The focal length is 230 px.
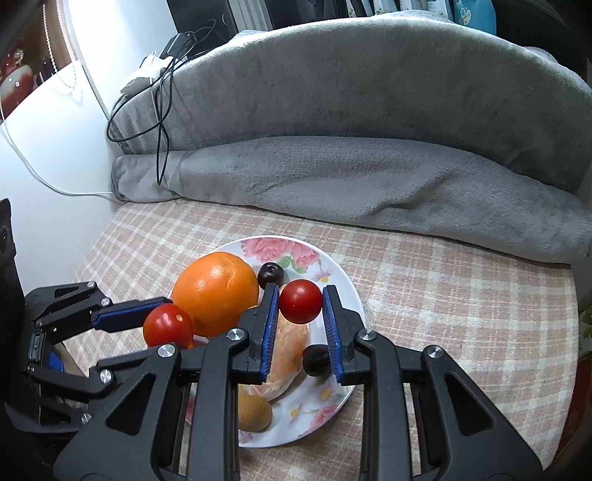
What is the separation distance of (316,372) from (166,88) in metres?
0.382

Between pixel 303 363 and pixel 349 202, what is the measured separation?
0.155m

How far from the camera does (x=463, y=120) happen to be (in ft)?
0.484

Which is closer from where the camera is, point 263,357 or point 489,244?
point 263,357

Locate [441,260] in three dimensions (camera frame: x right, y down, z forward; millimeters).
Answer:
(137, 26, 185)

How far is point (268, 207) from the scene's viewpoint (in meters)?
0.269

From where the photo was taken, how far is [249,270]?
0.558 ft

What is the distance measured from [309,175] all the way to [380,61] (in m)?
0.139

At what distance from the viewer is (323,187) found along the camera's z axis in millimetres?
235

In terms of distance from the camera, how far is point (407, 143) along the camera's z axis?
187mm

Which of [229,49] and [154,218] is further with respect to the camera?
[154,218]

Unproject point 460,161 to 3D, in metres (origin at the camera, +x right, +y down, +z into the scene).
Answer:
(0.149, -0.065, 0.162)

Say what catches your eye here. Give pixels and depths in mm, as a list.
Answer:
- floral plate (333, 266): 173 mm
- brown kiwi-like fruit (254, 413): 104 mm
- checked cloth (444, 296): 163 mm

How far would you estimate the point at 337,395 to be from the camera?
114 millimetres

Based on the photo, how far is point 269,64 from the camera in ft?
0.602

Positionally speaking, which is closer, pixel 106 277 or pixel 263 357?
pixel 263 357

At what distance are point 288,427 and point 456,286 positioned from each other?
176 mm

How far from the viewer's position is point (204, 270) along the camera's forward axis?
0.157 metres
